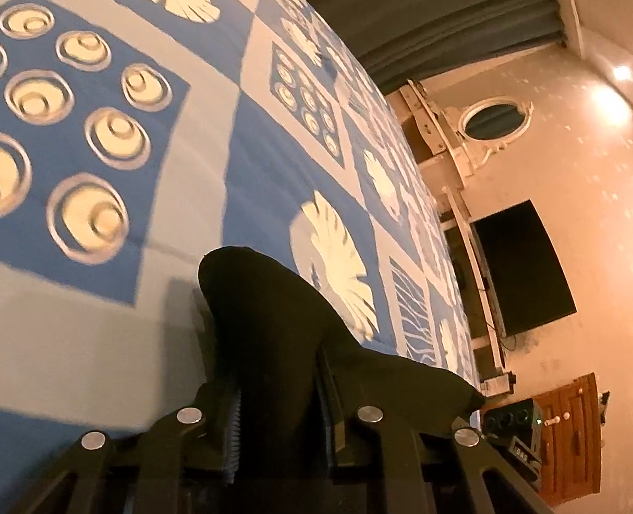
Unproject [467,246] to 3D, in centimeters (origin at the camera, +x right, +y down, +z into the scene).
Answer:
(99.6, -7.9, 193.5)

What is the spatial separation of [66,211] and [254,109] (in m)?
0.202

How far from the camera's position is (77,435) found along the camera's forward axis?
0.229 ft

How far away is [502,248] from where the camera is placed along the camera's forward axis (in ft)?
6.021

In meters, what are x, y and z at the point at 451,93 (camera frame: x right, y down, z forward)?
(1.466, -1.729, 2.860)

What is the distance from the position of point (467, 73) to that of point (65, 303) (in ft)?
12.268

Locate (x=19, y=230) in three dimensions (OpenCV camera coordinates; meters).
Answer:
(-0.103, -0.011, 0.075)

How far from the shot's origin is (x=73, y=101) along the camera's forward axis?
10.8 cm

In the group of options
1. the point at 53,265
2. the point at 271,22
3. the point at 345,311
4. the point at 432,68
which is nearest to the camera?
the point at 53,265

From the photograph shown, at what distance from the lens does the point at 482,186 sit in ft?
7.561

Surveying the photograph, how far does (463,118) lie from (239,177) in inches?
123.64

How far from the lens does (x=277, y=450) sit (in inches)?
3.49

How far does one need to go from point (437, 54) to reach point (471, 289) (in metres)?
2.278

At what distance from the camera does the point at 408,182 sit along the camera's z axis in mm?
878

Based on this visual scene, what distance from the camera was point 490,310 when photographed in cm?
170.4

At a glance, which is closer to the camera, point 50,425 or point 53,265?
point 50,425

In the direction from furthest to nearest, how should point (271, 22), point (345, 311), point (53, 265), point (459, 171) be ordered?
point (459, 171) → point (271, 22) → point (345, 311) → point (53, 265)

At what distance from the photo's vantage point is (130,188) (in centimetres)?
12.6

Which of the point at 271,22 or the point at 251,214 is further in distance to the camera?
the point at 271,22

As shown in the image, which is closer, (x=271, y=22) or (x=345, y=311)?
(x=345, y=311)

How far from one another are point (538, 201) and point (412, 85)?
5.172 ft

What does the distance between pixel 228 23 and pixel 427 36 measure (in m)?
2.978

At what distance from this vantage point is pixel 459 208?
87.64 inches
